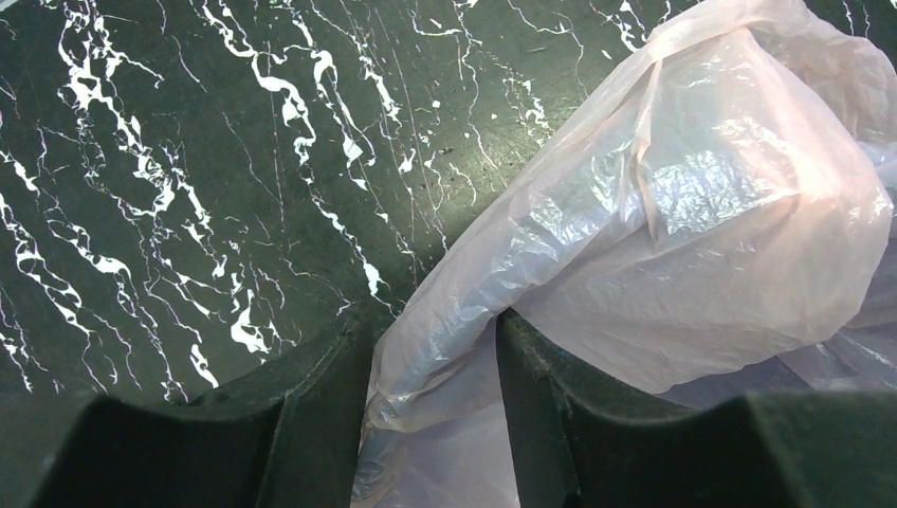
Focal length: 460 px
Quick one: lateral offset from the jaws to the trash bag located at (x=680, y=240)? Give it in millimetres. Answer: right: 59 mm
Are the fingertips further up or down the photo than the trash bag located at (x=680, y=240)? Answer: down
